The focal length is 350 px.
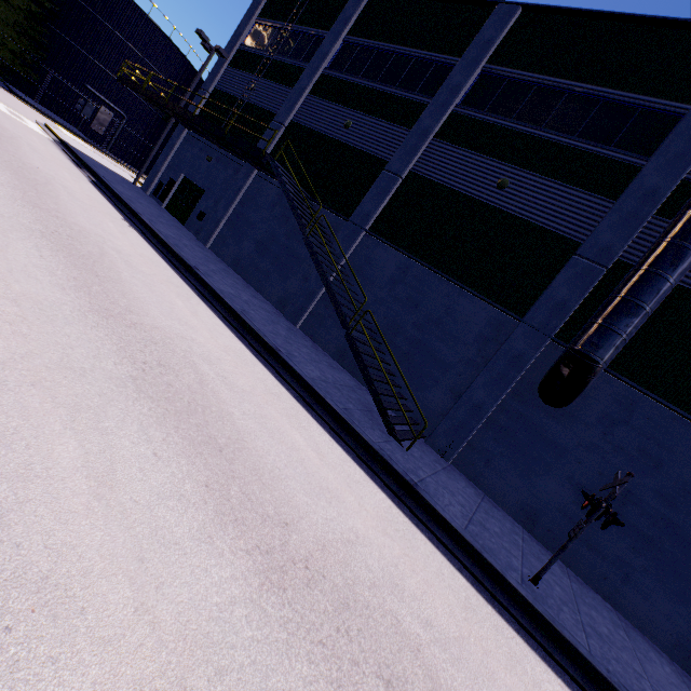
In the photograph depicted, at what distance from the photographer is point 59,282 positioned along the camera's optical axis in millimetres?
5832

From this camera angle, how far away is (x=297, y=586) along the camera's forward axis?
3.51m

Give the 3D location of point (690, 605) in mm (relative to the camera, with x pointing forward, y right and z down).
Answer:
(8117, 8105, 6101)

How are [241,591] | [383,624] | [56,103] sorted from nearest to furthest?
[241,591], [383,624], [56,103]

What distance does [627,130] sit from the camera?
10805mm

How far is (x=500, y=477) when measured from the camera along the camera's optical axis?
10383 millimetres

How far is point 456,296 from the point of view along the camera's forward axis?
12086 millimetres

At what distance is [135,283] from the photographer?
803 cm

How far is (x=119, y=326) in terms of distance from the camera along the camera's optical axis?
5805 mm

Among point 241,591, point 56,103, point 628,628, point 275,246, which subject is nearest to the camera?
point 241,591

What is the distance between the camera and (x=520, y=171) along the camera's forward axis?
11930 mm

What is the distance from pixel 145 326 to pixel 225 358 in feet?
5.51

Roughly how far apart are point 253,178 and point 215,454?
17.4m

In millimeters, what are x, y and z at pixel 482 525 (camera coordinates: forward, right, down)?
(7855, 3105, 4087)

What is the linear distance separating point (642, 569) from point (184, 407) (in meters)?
11.4

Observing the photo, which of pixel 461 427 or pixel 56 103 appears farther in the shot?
pixel 56 103

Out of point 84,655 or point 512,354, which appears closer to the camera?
point 84,655

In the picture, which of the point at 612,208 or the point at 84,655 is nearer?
the point at 84,655

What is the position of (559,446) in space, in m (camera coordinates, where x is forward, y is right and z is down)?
(9.88, 6.13, 2.89)

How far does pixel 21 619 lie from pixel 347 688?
2.49 meters

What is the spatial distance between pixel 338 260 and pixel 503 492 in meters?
10.2

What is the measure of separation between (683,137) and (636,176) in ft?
4.73

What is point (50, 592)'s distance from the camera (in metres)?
2.24
